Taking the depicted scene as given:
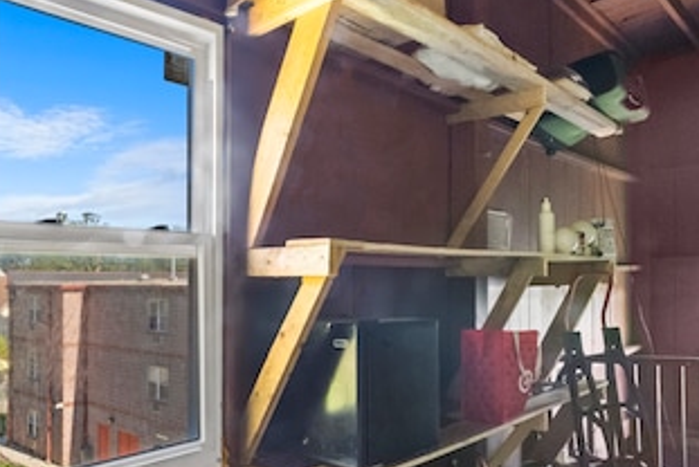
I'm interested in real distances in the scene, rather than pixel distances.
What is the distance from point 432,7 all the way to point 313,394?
1.32 meters

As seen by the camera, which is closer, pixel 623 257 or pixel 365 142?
pixel 365 142

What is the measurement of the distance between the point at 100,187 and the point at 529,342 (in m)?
1.82

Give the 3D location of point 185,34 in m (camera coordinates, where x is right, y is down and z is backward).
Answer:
(-0.50, -0.60, -2.00)

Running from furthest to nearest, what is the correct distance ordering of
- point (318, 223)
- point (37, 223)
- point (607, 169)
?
point (607, 169)
point (318, 223)
point (37, 223)

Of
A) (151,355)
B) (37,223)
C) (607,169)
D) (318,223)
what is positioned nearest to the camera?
(37,223)

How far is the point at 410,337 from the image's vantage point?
82.9 inches

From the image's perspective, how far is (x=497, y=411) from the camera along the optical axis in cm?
259

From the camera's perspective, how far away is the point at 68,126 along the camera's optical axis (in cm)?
175

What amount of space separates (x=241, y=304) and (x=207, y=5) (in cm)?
93

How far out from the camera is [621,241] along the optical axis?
5.42m

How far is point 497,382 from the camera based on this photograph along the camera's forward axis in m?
2.61

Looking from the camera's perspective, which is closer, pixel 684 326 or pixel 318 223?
pixel 318 223

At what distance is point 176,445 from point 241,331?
1.33 feet

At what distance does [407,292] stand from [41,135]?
1.62 metres

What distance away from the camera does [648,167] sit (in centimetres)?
582

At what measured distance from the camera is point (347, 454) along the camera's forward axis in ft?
6.43

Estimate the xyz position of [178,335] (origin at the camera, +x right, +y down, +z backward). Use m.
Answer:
(-0.54, 0.32, -2.00)

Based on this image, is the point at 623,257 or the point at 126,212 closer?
the point at 126,212

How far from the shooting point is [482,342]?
2.67m

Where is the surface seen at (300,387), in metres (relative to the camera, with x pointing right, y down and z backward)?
(-0.17, 0.53, -2.18)

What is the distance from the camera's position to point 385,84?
2.69m

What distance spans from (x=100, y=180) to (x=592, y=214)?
13.0ft
